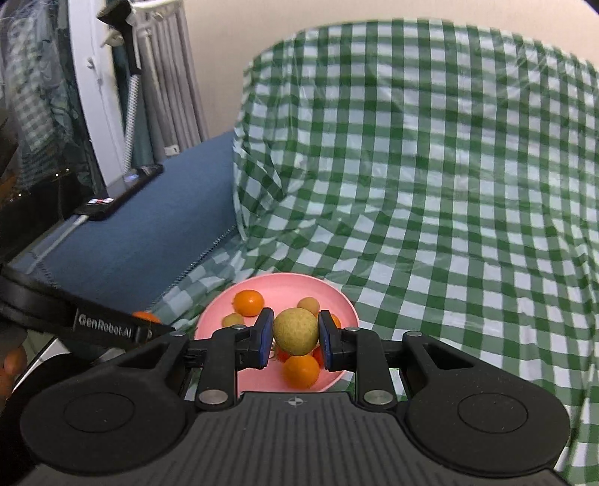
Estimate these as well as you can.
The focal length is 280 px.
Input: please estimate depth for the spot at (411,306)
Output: 0.357 meters.
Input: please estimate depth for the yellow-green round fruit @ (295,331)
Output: 0.126 meters.
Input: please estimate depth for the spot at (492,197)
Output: 0.478 meters.
